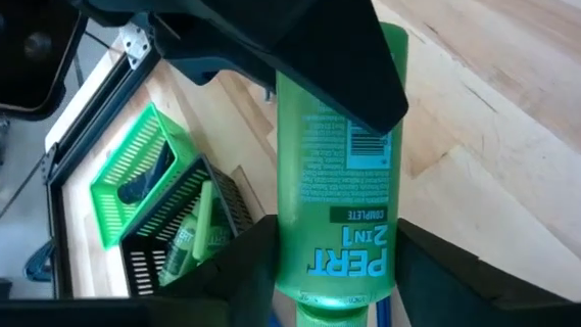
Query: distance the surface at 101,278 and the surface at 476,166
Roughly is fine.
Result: about 50 cm
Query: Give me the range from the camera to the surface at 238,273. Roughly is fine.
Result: about 7 cm
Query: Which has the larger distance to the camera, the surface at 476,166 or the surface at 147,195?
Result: the surface at 147,195
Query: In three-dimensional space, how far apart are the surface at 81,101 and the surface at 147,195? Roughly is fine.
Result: about 44 cm
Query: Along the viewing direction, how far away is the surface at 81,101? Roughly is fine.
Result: about 68 cm
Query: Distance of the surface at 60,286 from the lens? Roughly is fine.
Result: about 51 cm
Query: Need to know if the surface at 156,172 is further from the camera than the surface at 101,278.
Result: no
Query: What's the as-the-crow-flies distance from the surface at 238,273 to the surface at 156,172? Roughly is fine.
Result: about 36 cm
